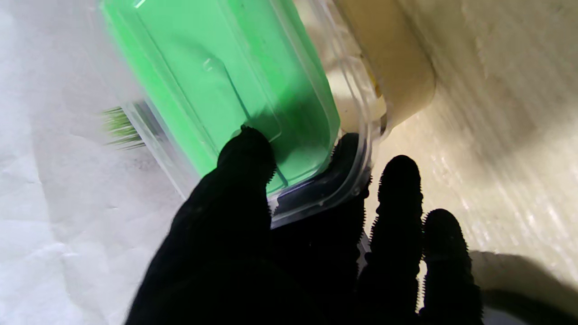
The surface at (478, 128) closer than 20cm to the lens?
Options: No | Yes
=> Yes
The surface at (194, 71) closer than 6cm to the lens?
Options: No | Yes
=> No
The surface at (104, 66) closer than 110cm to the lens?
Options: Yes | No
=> Yes
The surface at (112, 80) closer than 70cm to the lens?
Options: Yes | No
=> Yes
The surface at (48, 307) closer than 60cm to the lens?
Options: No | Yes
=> Yes
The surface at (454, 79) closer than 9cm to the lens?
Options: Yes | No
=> No
